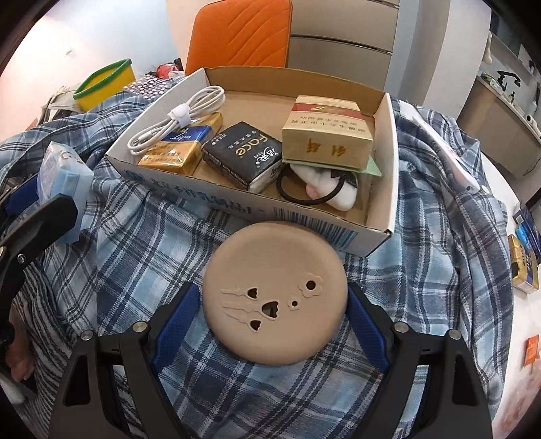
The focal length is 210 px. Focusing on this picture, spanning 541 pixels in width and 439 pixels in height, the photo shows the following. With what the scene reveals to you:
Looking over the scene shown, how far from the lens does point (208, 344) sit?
107 mm

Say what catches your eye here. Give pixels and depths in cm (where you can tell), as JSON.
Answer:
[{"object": "black tissue pack", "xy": [243, 155], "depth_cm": 14.8}, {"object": "white cable", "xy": [183, 115]}, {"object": "shallow cardboard box", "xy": [389, 162], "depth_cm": 12.4}, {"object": "tan carton", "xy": [325, 135], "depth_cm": 11.0}]

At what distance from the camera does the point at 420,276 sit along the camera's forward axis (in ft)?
0.381

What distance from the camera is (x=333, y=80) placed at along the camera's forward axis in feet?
0.595

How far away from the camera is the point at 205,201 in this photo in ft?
0.449

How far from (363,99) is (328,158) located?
5.45 inches

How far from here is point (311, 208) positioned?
0.103m

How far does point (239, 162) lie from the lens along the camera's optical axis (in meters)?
0.145

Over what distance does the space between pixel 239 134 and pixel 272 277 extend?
11.9 centimetres

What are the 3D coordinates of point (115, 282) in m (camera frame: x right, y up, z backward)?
(-0.120, -0.043, -0.124)

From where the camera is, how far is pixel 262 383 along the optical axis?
9.4 cm

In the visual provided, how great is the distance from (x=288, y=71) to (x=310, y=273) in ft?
0.735

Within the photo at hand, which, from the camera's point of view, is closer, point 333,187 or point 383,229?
point 383,229

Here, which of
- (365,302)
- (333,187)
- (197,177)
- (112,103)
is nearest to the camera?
(365,302)

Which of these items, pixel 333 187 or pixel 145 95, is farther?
pixel 145 95

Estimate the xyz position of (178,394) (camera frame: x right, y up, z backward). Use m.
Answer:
(-0.057, -0.103, -0.087)

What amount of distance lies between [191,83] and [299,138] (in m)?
0.201

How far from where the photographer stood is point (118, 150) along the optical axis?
15.4 cm
